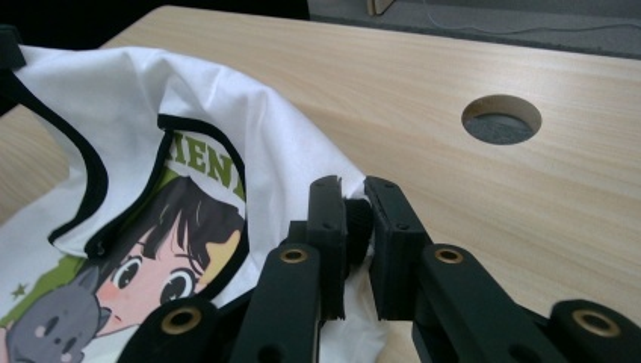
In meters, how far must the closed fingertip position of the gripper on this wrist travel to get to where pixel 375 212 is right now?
0.026

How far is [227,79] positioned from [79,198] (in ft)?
0.626

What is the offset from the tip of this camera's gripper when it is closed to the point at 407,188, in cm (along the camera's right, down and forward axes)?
(4.7, -0.2, 9.8)

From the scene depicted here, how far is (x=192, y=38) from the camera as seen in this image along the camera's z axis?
41.0 cm

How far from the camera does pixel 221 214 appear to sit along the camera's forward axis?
8.77 inches

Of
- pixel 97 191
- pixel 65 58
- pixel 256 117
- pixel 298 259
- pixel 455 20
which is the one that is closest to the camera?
pixel 298 259

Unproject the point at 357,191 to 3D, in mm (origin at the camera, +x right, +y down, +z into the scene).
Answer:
(13, 3, 113)

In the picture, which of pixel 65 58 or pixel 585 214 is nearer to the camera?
pixel 585 214

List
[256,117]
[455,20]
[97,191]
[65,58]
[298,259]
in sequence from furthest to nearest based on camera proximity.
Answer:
1. [455,20]
2. [97,191]
3. [65,58]
4. [256,117]
5. [298,259]

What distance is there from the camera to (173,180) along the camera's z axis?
246 millimetres

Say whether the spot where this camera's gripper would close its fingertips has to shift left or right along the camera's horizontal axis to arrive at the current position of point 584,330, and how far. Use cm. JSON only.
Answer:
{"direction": "right", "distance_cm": 3.4}

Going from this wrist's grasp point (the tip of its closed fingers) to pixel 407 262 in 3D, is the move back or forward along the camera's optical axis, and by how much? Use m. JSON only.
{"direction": "back", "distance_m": 0.037}

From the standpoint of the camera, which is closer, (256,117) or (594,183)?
(256,117)

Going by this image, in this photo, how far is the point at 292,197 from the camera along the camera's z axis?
0.123 meters

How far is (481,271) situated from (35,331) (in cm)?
26.9

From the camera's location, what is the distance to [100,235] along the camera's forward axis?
0.231 metres

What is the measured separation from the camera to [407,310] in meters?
0.078

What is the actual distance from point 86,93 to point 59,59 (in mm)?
26

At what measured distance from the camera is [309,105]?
0.281m

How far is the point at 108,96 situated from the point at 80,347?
16.1cm

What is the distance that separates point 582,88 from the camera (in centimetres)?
22.5

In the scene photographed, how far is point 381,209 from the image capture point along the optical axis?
0.086m

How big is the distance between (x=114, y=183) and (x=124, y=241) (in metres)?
0.051

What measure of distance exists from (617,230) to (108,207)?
0.324 metres

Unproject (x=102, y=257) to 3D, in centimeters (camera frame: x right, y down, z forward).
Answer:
(-15.3, 5.4, 23.0)

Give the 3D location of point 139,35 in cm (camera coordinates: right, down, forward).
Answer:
(-25.1, -20.4, 45.5)
